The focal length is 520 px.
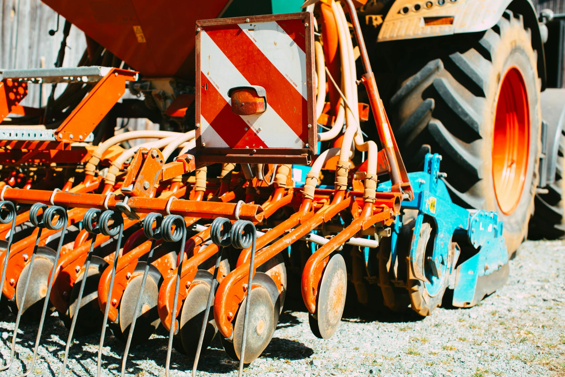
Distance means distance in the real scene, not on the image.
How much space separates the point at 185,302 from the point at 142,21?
1.85m

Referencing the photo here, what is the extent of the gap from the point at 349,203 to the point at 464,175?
0.95 metres

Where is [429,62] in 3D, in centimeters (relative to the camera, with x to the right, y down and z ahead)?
(82, -70, 289)

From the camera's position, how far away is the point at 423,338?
97.6 inches

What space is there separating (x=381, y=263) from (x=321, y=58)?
1126 millimetres

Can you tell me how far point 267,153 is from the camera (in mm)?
2172

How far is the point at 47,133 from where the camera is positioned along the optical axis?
104 inches

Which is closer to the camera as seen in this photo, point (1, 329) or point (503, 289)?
point (1, 329)

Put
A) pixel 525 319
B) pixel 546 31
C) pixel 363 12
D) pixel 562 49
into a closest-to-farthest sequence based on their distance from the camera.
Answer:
pixel 525 319 → pixel 363 12 → pixel 546 31 → pixel 562 49

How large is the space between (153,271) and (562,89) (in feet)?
14.6

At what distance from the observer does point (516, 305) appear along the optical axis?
3.07m

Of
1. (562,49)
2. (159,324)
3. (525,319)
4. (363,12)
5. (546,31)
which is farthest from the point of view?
(562,49)

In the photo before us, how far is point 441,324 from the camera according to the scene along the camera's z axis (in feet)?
8.88

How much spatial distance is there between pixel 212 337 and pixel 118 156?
4.23ft

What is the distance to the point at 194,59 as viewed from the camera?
329cm

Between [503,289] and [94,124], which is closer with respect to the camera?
[94,124]

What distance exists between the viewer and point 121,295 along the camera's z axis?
2.15 metres

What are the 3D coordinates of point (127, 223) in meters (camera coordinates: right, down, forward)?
(-0.71, 0.16, 2.38)

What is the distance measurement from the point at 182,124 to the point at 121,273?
1.37 m

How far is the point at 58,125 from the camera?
371 cm

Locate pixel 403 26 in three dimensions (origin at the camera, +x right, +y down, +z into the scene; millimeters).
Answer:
(664, -884, 2844)

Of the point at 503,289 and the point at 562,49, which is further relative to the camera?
the point at 562,49

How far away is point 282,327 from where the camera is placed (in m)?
2.55
